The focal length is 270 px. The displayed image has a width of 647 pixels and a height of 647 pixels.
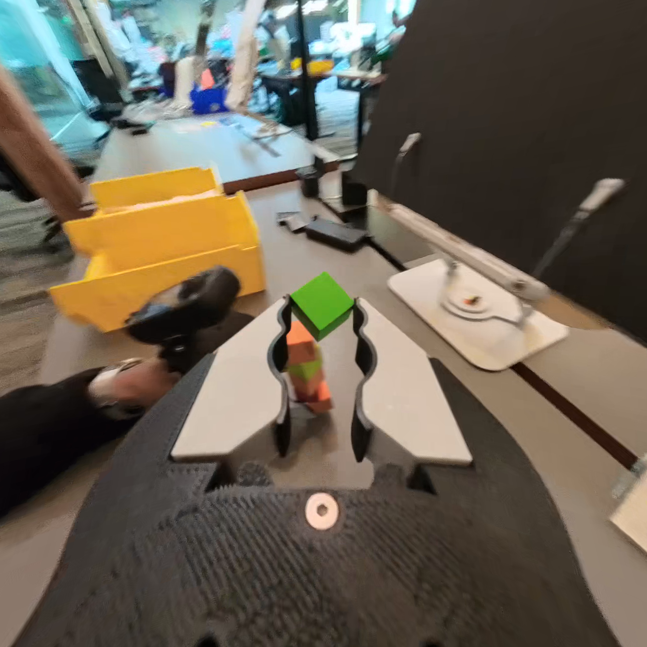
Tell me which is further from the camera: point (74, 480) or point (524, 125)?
point (74, 480)

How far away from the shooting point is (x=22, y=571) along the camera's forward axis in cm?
23.7

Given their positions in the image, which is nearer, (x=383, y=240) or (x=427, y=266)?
(x=427, y=266)

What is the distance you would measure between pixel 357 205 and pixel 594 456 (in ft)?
2.102

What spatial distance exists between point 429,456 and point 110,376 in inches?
12.89

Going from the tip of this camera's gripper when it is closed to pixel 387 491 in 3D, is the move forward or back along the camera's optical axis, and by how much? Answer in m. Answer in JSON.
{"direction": "back", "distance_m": 0.100}

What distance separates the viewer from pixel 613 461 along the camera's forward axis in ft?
0.883

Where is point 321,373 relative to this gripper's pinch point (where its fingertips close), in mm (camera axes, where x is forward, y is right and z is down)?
(107, -2, 62)

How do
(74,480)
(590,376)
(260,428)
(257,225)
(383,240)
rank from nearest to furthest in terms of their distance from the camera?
1. (260,428)
2. (74,480)
3. (590,376)
4. (383,240)
5. (257,225)

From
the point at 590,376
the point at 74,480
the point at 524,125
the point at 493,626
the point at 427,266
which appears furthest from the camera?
the point at 427,266

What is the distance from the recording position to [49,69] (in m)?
4.007

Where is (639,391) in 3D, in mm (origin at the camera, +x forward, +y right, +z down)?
(317, 368, 80)

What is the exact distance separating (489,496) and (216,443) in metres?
0.061

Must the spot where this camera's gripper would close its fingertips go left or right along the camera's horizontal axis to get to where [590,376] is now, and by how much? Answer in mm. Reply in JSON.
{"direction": "right", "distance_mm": 328}

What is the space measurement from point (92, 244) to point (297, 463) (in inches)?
21.83

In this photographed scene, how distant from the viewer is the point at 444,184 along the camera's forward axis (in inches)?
12.39

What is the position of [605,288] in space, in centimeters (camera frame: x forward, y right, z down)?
(20.9, 21.7, -2.7)

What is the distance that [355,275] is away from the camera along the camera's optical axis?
502 mm

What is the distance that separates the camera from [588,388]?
0.324 metres

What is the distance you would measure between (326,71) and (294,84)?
864mm

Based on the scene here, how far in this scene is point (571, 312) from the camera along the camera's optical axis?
23.1 centimetres

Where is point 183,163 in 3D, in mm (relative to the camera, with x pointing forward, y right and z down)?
(945, -487, -558)

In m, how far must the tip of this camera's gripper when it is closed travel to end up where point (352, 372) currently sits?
0.224

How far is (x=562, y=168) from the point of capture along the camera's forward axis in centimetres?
22.7

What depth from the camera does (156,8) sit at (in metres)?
4.343

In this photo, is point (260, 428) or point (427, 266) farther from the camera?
point (427, 266)

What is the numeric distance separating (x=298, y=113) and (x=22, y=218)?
155.85 inches
